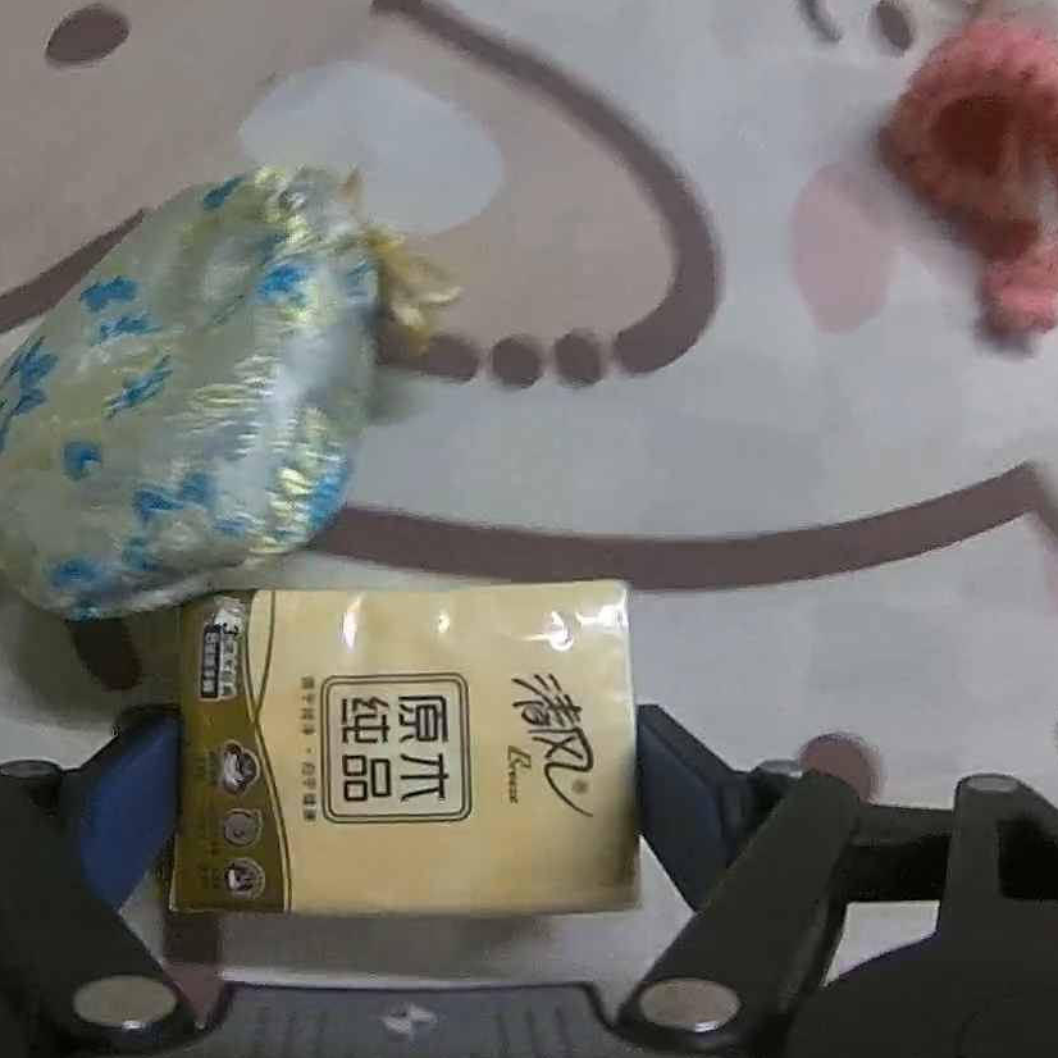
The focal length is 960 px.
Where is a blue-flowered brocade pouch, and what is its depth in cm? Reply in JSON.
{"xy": [169, 431], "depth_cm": 14.4}
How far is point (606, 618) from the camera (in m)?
0.13
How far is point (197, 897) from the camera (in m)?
0.12
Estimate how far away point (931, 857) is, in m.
0.08
